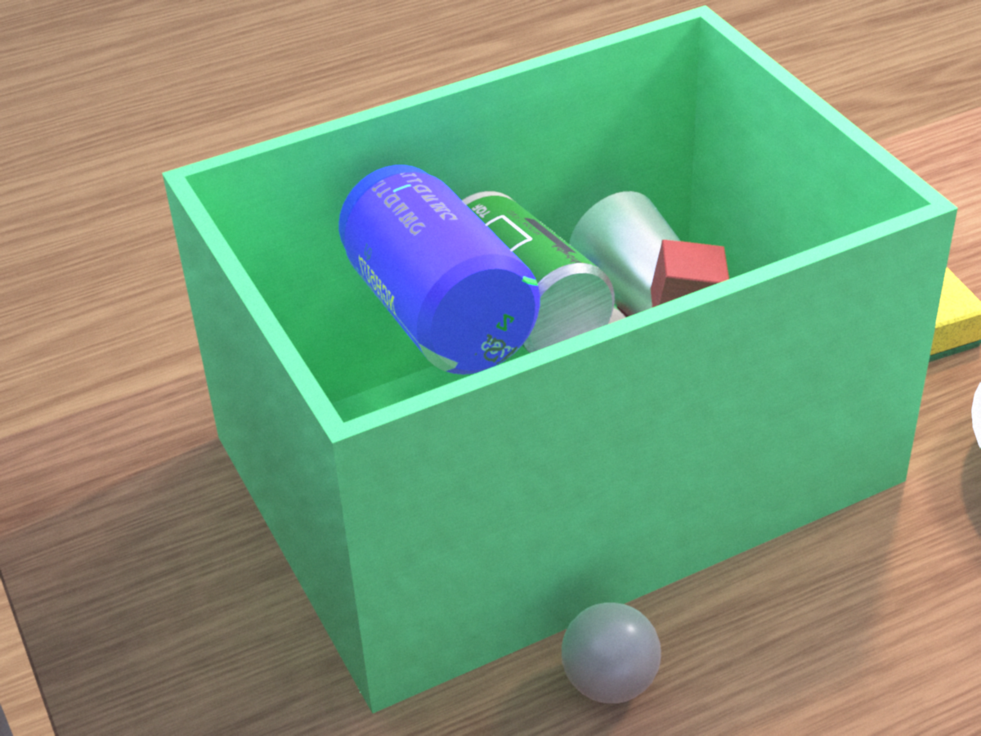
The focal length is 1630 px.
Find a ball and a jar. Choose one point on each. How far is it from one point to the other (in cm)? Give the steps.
Ball: at (611, 652), depth ≈ 90.0 cm
Jar: at (438, 270), depth ≈ 90.1 cm
Offset in the image plane ≈ 23.2 cm
Depth offset = 90.1 − 90.0 = 0.1 cm
Total distance = √(offset in the image plane² + depth offset²) = √(23.2² + 0.1²) = 23.2 cm
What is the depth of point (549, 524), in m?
0.909
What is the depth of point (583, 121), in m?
1.081
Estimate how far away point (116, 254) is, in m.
2.522
